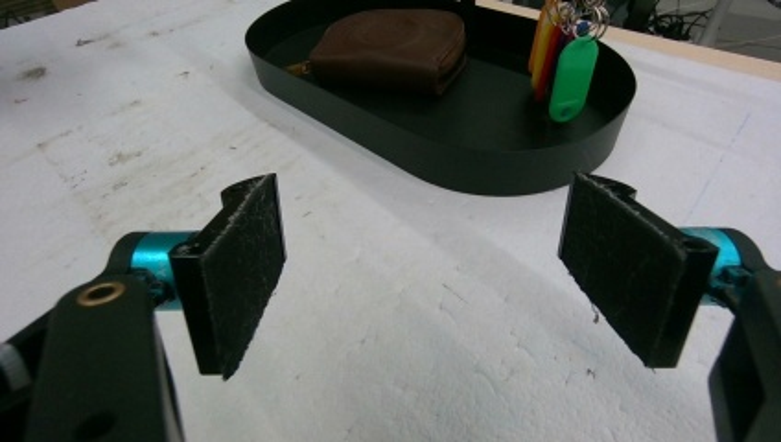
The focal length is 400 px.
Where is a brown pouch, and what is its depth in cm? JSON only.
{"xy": [391, 50], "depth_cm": 27.2}
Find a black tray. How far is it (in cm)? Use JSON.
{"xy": [476, 139], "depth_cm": 24.3}
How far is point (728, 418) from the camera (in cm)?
6.6
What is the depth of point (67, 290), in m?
0.19
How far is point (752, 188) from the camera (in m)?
0.20
